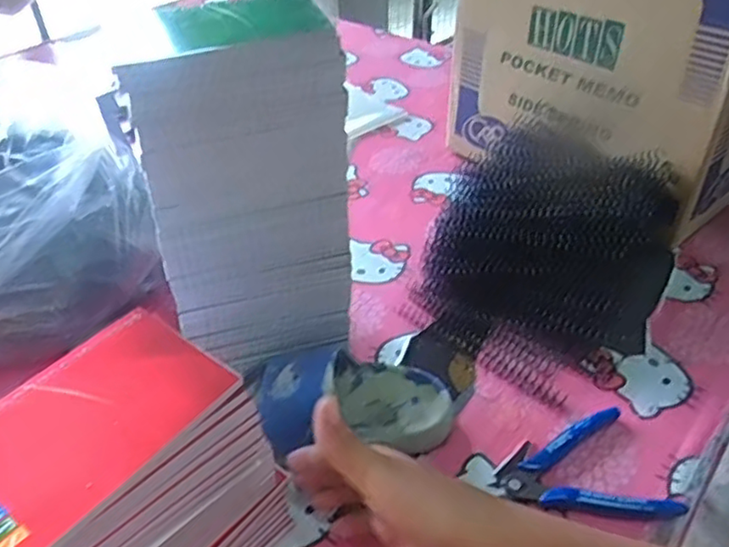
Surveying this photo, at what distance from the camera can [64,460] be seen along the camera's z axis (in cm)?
28.7

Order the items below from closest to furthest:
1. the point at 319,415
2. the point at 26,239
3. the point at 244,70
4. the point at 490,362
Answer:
the point at 319,415 → the point at 244,70 → the point at 26,239 → the point at 490,362

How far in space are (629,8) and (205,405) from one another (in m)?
0.50

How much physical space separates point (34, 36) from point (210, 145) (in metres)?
1.63

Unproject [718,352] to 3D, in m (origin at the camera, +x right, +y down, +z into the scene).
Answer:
(0.297, 0.066, 0.557)

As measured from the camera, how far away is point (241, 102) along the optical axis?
39.3 centimetres

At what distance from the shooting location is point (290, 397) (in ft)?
1.50

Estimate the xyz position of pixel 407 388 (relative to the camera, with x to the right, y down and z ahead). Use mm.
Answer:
(34, 91, 516)

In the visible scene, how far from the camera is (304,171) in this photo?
0.43m

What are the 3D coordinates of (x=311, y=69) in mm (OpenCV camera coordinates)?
(-32, -125, 391)

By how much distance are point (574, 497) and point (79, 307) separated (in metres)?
0.40

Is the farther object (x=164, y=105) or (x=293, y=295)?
(x=293, y=295)

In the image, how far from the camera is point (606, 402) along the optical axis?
1.695 feet

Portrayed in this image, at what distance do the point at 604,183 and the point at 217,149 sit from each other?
0.36 meters

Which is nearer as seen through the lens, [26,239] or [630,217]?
[26,239]

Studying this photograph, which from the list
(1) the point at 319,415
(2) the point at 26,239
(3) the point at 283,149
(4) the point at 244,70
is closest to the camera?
(1) the point at 319,415

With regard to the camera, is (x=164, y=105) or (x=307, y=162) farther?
(x=307, y=162)

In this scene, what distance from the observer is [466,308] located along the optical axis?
22.83 inches

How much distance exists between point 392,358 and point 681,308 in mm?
271

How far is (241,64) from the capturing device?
37.7 cm

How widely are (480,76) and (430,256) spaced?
260mm

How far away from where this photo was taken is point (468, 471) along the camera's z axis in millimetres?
474

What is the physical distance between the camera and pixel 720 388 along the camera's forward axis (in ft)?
1.72
